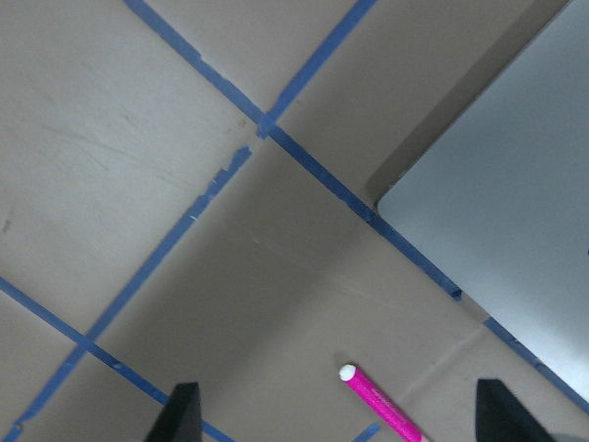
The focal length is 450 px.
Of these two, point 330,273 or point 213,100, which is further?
point 330,273

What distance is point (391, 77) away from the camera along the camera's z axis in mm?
324

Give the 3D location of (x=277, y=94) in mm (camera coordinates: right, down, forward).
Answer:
(-12, -91, 327)

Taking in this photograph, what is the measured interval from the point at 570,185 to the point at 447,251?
0.102m

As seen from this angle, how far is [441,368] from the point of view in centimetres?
38.8

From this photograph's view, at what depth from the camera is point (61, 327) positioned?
0.380 m

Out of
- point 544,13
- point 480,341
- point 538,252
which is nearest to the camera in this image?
point 544,13

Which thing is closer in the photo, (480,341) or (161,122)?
(161,122)

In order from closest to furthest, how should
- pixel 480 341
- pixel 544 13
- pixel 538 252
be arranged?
pixel 544 13
pixel 538 252
pixel 480 341

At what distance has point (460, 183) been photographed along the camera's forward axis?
1.106 feet

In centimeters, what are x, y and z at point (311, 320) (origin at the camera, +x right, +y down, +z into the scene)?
(1.4, 8.3, 37.7)

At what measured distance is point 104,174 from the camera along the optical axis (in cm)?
34.5

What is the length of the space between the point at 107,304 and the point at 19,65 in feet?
0.627

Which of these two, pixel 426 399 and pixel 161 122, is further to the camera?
pixel 426 399

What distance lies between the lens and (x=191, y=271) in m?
0.366

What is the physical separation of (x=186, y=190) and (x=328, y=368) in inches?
7.56

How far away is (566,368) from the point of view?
14.90 inches

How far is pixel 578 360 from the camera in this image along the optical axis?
0.376 meters

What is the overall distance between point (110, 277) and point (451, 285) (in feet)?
0.910

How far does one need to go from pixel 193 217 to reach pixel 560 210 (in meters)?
0.280

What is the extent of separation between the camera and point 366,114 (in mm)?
331

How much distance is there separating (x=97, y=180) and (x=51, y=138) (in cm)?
4.4

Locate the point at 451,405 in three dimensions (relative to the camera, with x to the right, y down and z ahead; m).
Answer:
(0.140, 0.164, 0.399)
